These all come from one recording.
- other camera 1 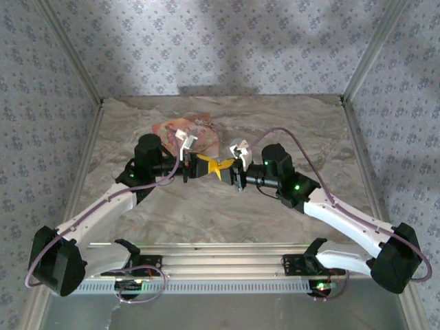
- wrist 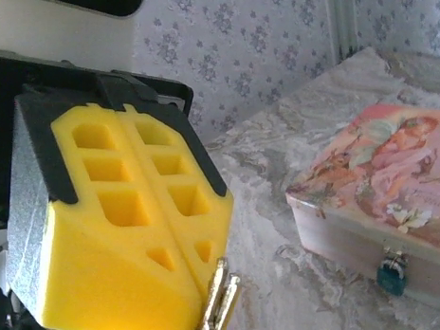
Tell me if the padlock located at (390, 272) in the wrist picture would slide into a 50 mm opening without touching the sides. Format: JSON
{"estimate": true}
